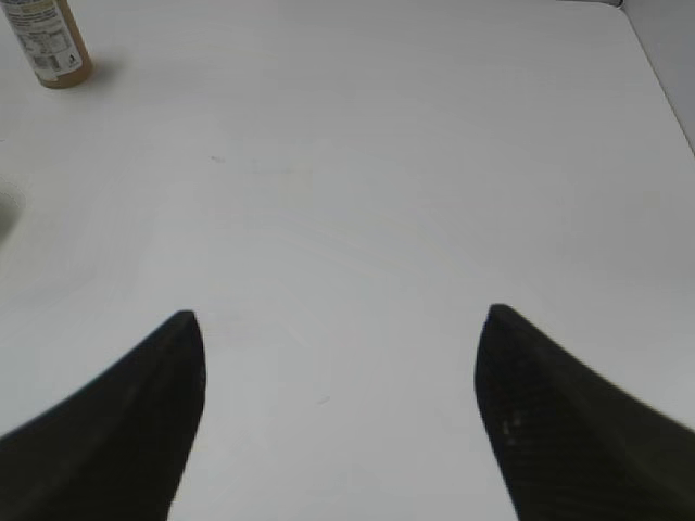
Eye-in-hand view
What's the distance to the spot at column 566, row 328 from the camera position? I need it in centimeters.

Somewhere near 35 centimeters.

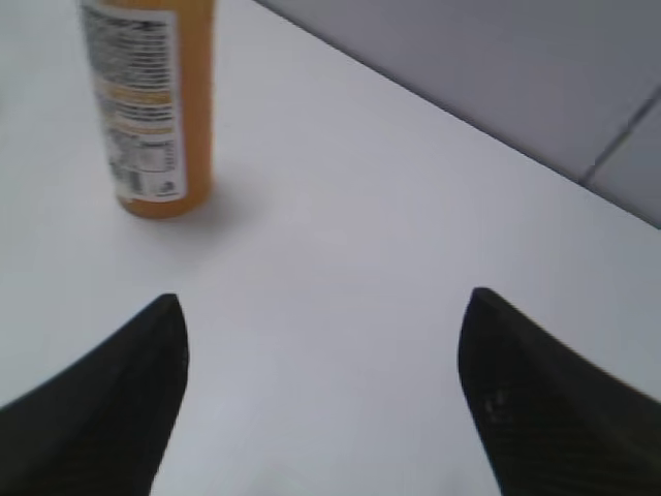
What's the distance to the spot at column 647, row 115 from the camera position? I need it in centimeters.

Somewhere near 28 centimeters.

